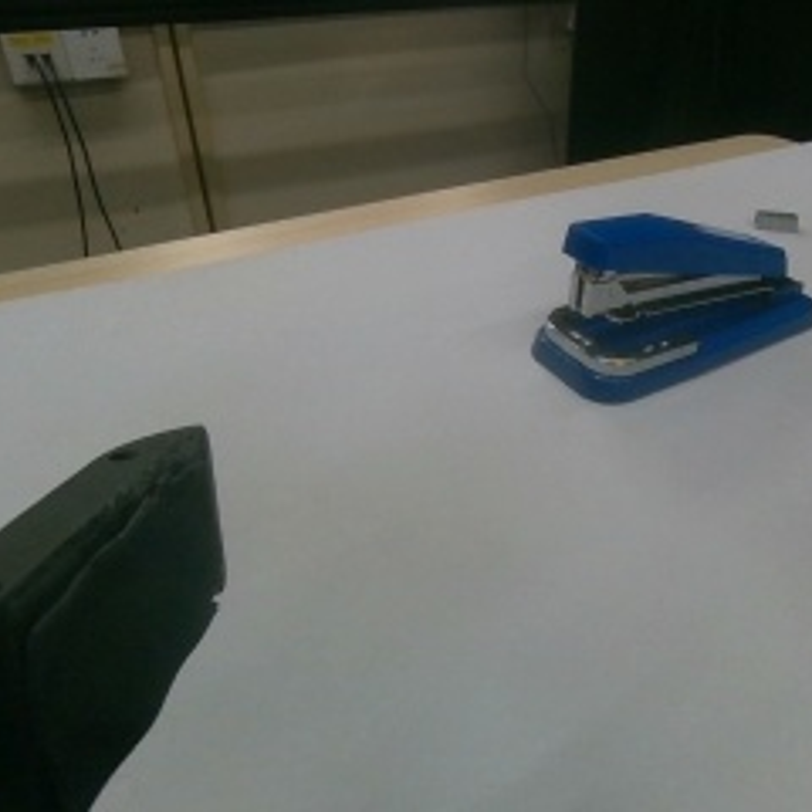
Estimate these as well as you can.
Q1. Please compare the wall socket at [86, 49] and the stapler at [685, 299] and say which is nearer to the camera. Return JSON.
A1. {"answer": "stapler"}

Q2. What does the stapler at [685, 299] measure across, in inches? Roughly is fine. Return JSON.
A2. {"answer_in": 3}

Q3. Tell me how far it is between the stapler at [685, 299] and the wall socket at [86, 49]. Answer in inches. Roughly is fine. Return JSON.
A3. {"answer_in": 51}

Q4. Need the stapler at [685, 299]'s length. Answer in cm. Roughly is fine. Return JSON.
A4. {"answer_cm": 11}

